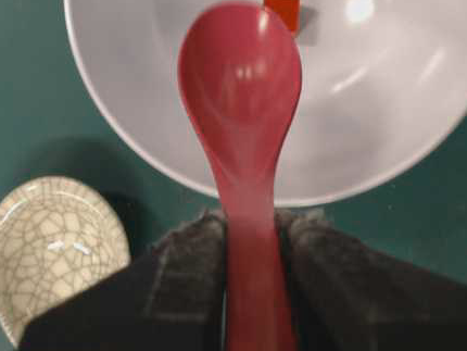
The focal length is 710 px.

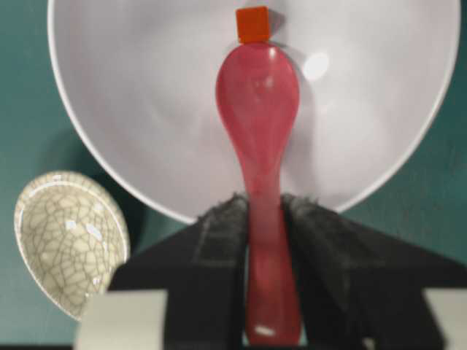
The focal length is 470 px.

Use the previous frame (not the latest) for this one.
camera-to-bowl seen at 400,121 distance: 26.3 centimeters
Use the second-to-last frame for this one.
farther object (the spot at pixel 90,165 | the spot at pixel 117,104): the spot at pixel 90,165
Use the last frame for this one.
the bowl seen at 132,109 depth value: 21.7 centimeters
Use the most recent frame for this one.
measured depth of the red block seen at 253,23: 21.9 centimeters
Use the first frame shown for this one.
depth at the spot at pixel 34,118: 31.8 centimeters
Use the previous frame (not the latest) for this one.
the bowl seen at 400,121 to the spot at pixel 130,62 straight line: 10.4 centimeters
